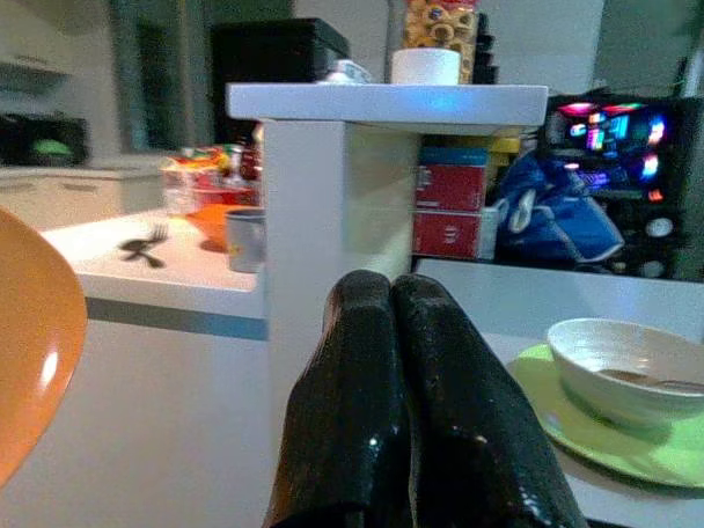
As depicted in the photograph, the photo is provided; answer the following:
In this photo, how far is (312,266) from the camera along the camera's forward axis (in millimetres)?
517

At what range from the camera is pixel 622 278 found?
3.114 ft

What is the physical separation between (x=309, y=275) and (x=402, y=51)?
27.6cm

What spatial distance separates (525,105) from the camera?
16.92 inches

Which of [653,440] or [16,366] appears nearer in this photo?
[16,366]

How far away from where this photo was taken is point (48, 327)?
28.6 centimetres

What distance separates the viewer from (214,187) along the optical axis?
3.357ft

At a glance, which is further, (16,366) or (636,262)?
(636,262)

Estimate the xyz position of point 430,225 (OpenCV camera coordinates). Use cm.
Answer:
(16.8, -8.4, 100.9)

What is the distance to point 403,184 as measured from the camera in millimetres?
852

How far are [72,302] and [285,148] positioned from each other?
265mm

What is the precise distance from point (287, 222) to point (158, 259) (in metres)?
0.31

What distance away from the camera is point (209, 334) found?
0.59 metres

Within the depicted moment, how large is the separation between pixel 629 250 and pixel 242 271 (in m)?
0.94

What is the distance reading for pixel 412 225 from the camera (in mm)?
1015

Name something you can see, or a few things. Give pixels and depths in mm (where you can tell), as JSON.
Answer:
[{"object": "green plate", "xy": [630, 439], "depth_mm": 396}, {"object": "shelf", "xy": [387, 101]}, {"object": "white bowl", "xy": [630, 365], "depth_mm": 466}, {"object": "white cup", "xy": [424, 66], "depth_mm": 512}]

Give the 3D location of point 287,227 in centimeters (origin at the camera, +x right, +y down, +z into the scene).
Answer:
(-7.1, -4.0, 51.4)

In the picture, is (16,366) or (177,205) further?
(177,205)
